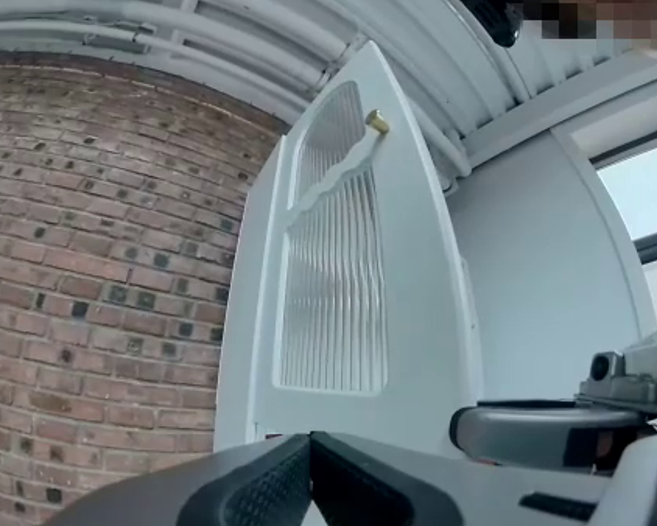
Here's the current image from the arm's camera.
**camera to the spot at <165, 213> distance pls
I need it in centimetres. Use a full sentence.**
Measured from the camera, the spot at <165, 213> is 60.5 centimetres away.

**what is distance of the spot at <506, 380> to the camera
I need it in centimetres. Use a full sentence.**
Looking through the camera, the spot at <506, 380> is about 95.2 centimetres away.

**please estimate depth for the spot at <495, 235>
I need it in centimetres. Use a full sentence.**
The photo places the spot at <495, 235> at a depth of 127.1 centimetres.

